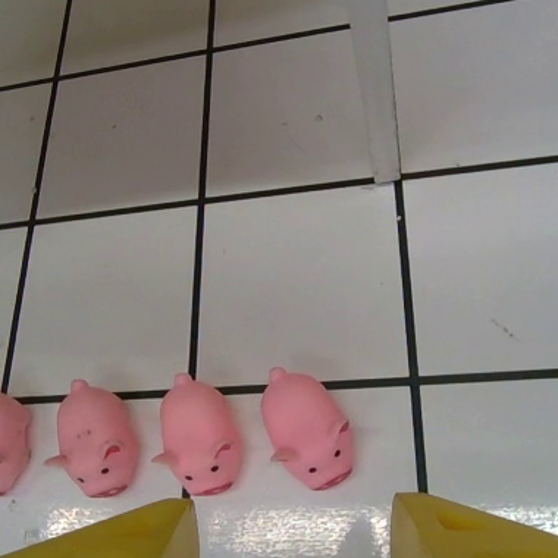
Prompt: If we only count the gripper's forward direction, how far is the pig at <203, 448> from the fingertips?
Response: 11.4cm.

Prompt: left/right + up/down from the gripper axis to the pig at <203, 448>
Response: Left: 3.3cm, then down: 7.7cm.

